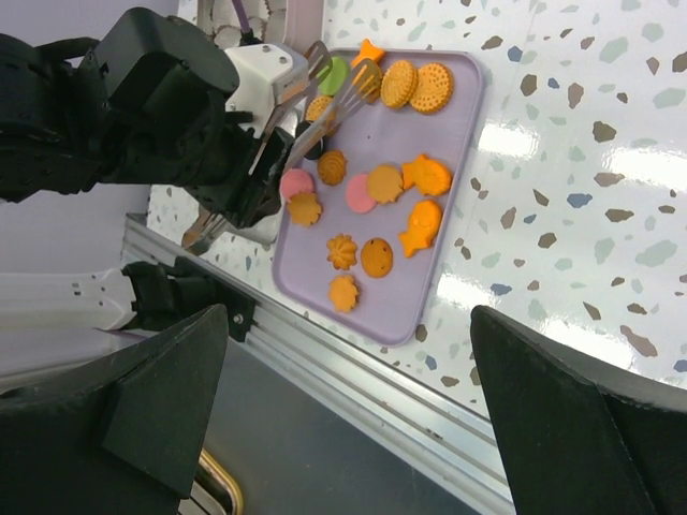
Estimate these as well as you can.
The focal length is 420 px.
Reading the photo row by row from the bottom, which of the pink round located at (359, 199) or the round chip cookie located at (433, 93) would you reach first?
the pink round
Which of the pink round or the round chip cookie leaves more empty space between itself and the bottom of the image?
the round chip cookie
